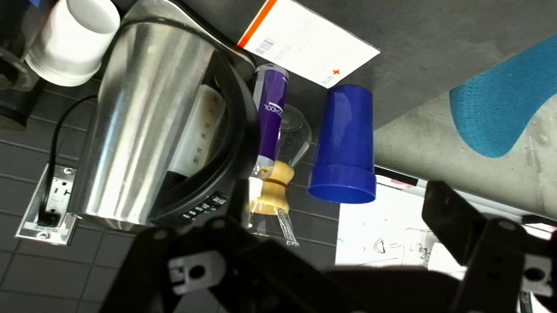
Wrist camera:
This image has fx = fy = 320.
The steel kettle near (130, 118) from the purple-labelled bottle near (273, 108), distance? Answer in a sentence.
Measured point to point, the steel kettle near (130, 118) and the purple-labelled bottle near (273, 108) are 6.4 inches apart.

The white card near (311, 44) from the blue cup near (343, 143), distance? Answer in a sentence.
Measured point to point, the white card near (311, 44) and the blue cup near (343, 143) are 5.0 inches apart.

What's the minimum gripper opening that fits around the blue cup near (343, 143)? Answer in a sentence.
The true width of the blue cup near (343, 143) is 2.7 inches.

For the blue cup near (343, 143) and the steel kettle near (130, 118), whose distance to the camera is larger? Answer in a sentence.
Of the blue cup near (343, 143) and the steel kettle near (130, 118), the more distant from the viewpoint is the blue cup.

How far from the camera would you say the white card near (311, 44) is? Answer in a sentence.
The range from the camera to the white card near (311, 44) is 14.8 inches.

